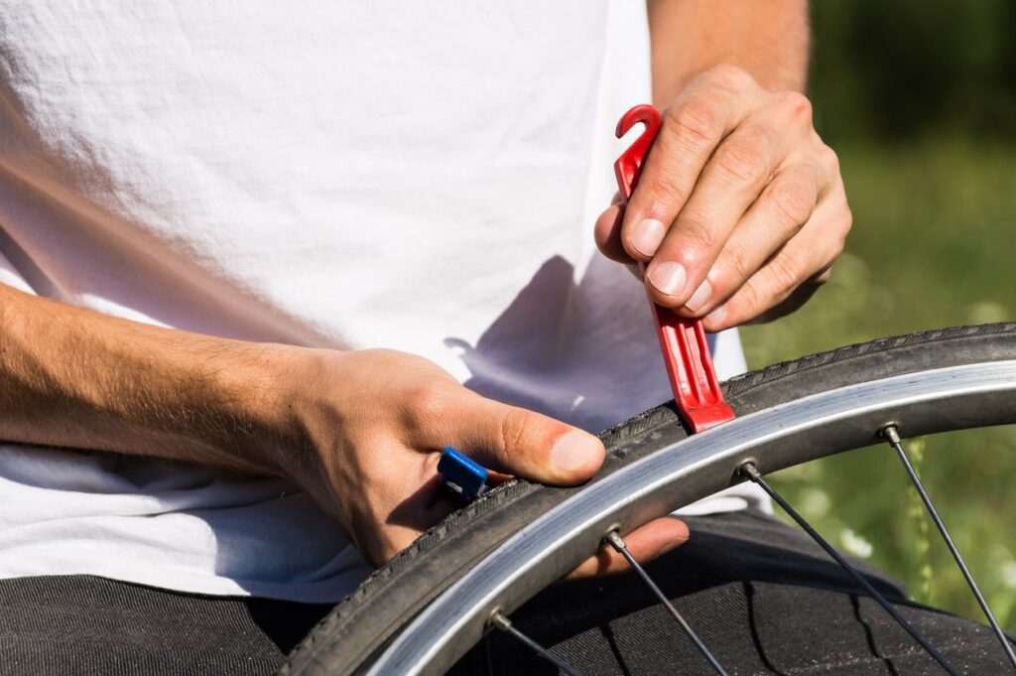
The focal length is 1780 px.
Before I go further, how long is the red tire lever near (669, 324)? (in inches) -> 4.5
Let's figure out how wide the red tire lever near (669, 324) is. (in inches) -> 0.7
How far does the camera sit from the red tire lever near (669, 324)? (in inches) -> 25.3
